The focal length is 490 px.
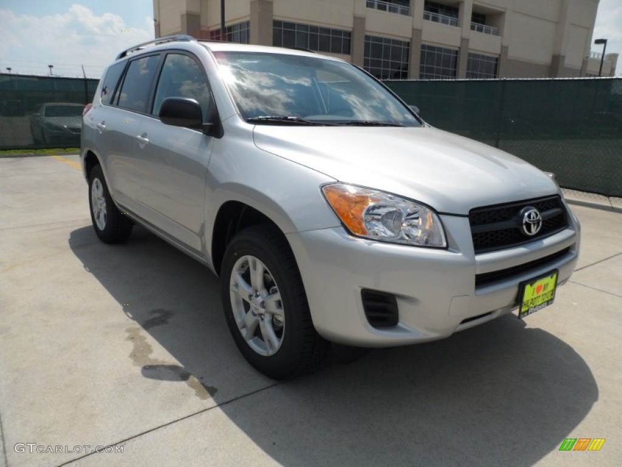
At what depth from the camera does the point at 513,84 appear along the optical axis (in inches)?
356

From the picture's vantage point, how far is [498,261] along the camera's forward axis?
222cm

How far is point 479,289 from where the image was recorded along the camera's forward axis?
219 centimetres

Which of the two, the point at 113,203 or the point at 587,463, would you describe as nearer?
the point at 587,463

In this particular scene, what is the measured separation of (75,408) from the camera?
2.38 metres

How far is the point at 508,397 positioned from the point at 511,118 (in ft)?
25.8

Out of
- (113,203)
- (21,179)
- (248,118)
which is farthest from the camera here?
(21,179)

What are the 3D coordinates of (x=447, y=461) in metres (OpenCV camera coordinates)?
(0.59, 0.99, 2.11)

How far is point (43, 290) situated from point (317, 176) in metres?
2.68

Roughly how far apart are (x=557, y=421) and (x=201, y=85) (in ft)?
9.30

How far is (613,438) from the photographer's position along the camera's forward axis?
2.29 meters

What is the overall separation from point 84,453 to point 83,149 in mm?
3748

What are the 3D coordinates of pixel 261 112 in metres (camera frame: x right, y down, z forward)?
(-0.30, -0.72, 2.90)

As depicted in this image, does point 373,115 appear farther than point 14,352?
Yes

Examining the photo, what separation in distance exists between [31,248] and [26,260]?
0.40 m

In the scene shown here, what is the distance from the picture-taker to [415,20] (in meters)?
36.3

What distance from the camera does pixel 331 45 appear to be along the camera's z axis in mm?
32625

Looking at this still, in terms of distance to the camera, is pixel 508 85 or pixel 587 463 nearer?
pixel 587 463

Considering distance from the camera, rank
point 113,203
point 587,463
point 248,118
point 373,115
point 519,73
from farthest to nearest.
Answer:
point 519,73 → point 113,203 → point 373,115 → point 248,118 → point 587,463

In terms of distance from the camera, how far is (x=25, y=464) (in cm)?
203

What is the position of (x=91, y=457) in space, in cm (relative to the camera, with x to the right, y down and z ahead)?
(-94, 96, 208)

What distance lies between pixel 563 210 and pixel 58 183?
793 cm

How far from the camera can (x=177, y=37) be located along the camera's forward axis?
154 inches
